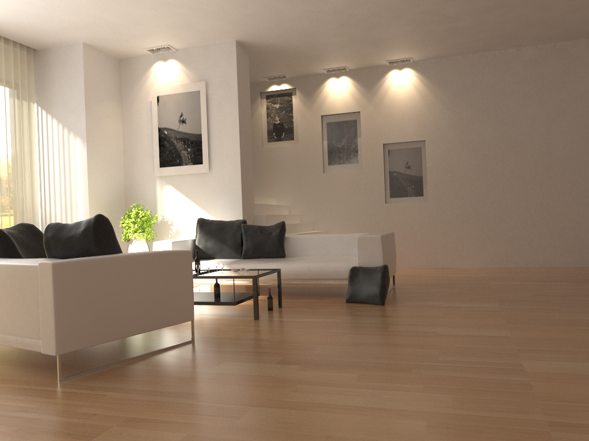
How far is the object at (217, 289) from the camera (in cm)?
538.7
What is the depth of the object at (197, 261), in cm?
549.8
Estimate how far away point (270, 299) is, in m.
5.395
